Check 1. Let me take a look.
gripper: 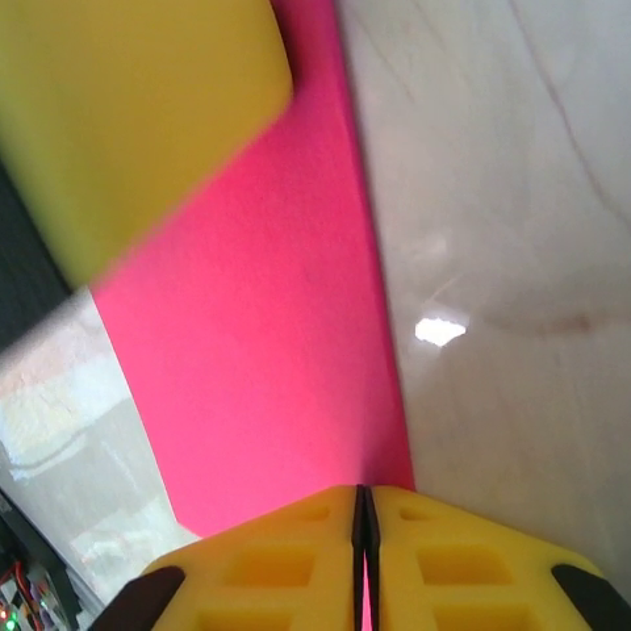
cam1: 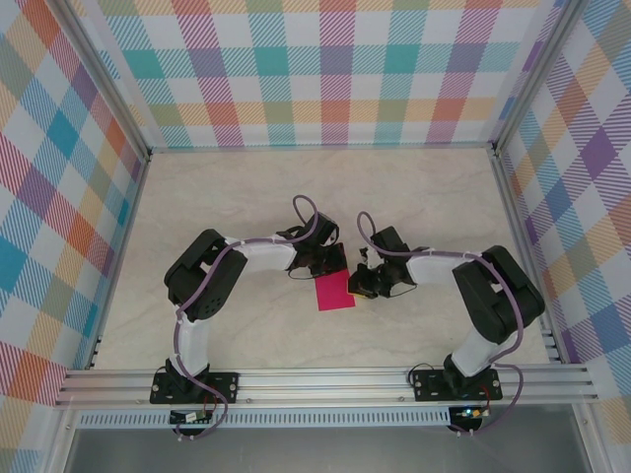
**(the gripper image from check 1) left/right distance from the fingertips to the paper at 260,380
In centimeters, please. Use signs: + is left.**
2.1

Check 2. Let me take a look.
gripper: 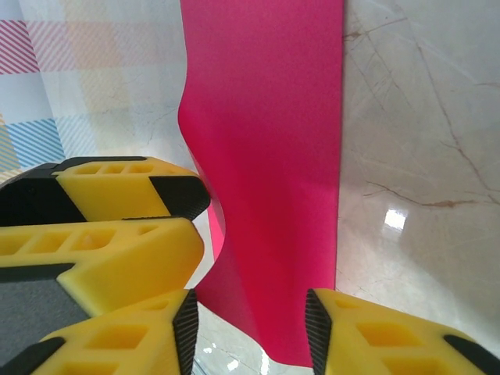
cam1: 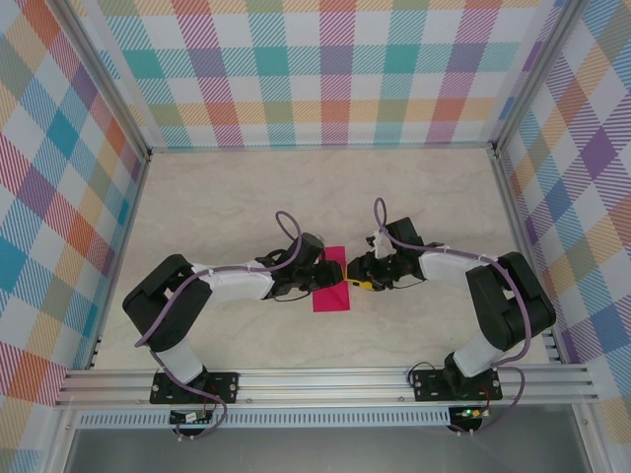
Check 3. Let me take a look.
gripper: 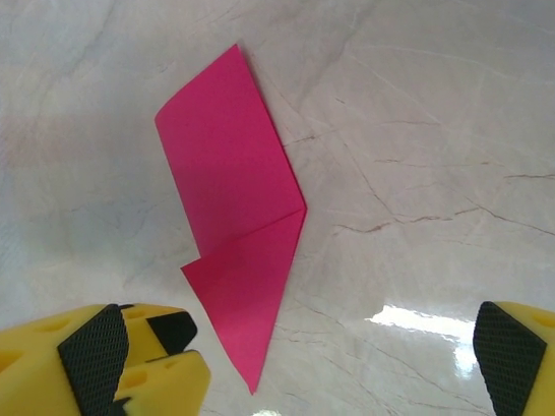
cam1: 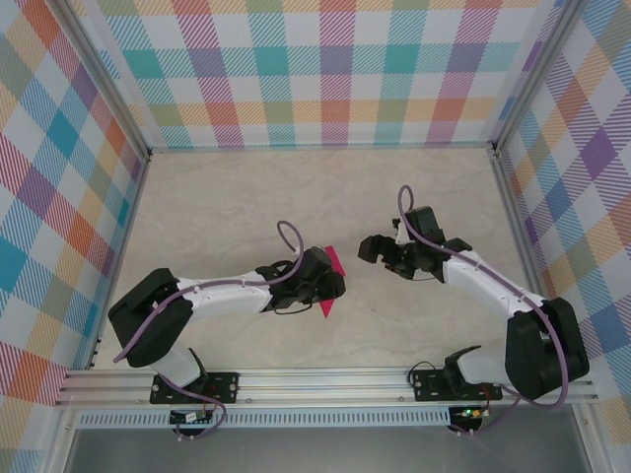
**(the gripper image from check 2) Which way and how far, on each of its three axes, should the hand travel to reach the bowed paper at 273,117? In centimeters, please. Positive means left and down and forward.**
(-0.9, -4.4, 5.5)

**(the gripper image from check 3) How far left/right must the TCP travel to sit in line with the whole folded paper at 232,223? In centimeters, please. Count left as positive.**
3.9

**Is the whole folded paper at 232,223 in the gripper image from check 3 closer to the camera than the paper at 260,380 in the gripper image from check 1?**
No

